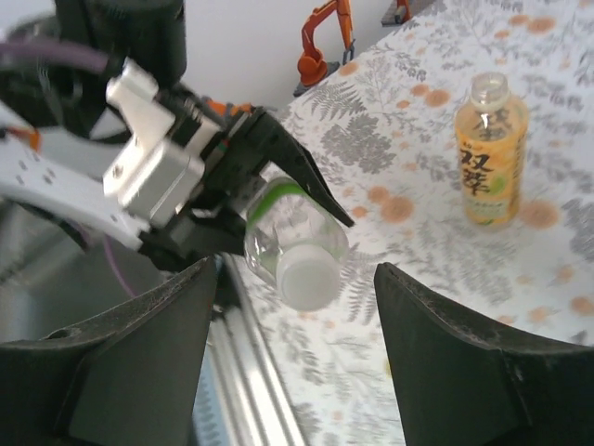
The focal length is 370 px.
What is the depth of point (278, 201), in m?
0.229
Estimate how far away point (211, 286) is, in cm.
14.1
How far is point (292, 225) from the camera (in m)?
0.215
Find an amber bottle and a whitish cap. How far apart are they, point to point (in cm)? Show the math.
Amber bottle: at (489, 153), depth ≈ 33.7 cm
Whitish cap: at (306, 279), depth ≈ 17.9 cm
Offset in the image plane ≈ 19.6 cm
Depth offset = 33.7 - 17.9 = 15.8 cm
Total distance = √(offset in the image plane² + depth offset²) = √(19.6² + 15.8²) = 25.2 cm
